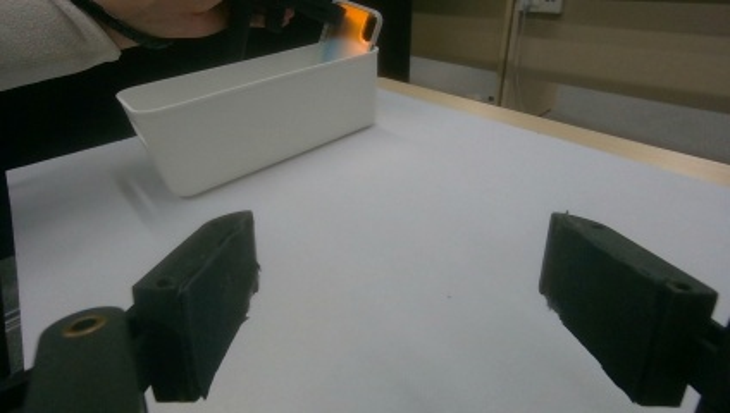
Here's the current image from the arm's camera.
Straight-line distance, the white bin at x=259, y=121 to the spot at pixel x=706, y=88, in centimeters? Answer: Approximately 153.9 centimeters.
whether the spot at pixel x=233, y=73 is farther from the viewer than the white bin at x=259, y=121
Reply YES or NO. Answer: YES.
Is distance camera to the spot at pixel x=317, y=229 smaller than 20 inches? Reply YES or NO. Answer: YES.
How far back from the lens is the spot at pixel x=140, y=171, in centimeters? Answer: Approximately 43.6 centimeters.
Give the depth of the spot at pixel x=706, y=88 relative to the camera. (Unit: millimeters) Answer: Approximately 1235 millimeters.
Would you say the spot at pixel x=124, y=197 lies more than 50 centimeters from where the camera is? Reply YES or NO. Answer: NO.
